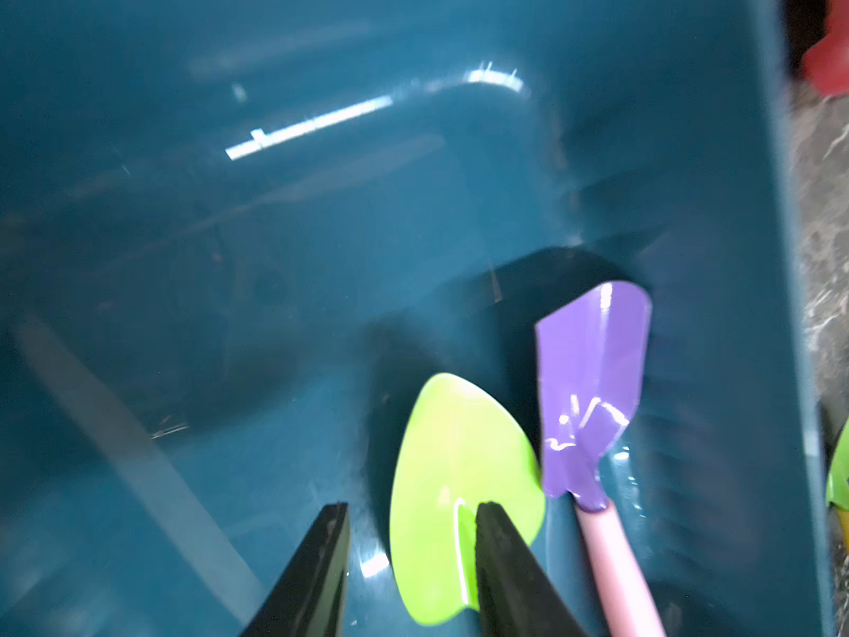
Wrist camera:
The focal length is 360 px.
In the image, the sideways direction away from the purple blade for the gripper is left.
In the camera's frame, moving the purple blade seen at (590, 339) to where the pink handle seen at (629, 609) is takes 0.030 m right, 0.123 m down and 0.023 m forward.
